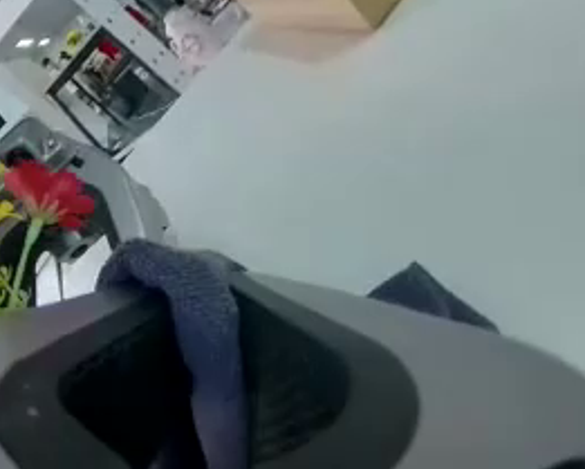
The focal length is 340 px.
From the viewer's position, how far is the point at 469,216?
6.19 inches

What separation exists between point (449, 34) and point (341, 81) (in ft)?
0.282

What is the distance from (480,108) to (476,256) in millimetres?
78

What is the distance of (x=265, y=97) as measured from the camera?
1.016 feet

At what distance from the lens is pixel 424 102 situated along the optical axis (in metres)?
0.193

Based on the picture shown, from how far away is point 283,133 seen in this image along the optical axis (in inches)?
10.61

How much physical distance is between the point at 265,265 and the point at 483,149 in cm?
13.9

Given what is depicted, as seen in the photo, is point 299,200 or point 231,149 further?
point 231,149

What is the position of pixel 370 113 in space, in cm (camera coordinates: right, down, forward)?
(5.4, -7.7, 21.8)

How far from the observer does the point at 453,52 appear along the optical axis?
7.38 inches

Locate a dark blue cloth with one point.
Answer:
(202, 375)

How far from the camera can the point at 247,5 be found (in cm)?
36.1

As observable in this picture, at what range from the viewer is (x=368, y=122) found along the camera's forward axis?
21.6 centimetres

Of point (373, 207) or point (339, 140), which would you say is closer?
point (373, 207)

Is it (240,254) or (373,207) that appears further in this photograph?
(240,254)

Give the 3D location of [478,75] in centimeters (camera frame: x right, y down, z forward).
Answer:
(11.0, -8.1, 17.3)

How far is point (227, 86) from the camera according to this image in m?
0.389

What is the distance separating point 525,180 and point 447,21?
12.9 cm
